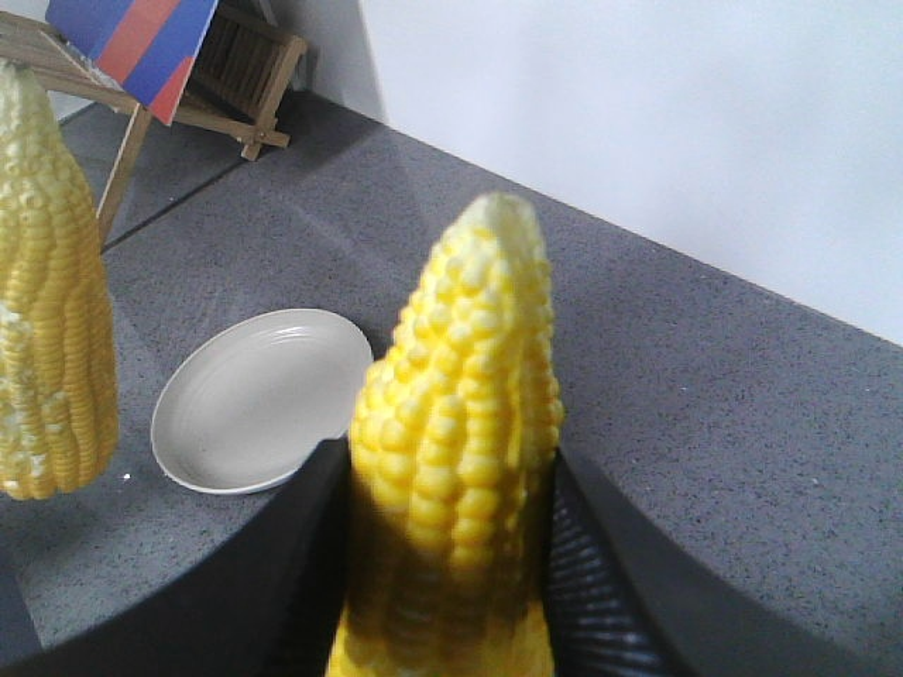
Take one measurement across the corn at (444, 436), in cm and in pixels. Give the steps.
Actual span ≈ 3.3 cm
Endpoints: (348, 433), (557, 441)
Span in the image = √((557 - 348)² + (441 - 433)²) = 209 px
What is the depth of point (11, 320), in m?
0.228
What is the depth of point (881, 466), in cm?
47.8
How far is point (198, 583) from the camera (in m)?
0.074
